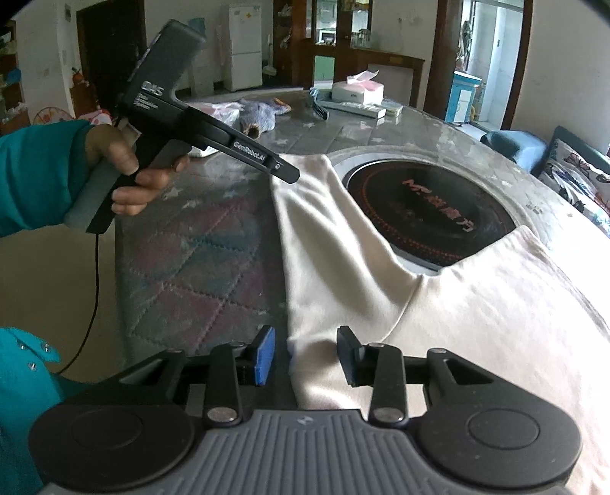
Prompt: For this image, determine the depth of the tissue box located at column 358, row 89.
Response: The estimated depth of the tissue box located at column 358, row 89 from the camera is 21.6 inches.

Prompt: How much distance separates the camera from the grey-blue soft toy located at column 259, row 115?
Response: From the viewpoint of this photo, the grey-blue soft toy located at column 259, row 115 is 16.0 inches away.

Prompt: Which one is more in the foreground, the table located at column 183, row 258 or the comb located at column 318, row 108?
Response: Between the table located at column 183, row 258 and the comb located at column 318, row 108, the one closer to the camera is the table.

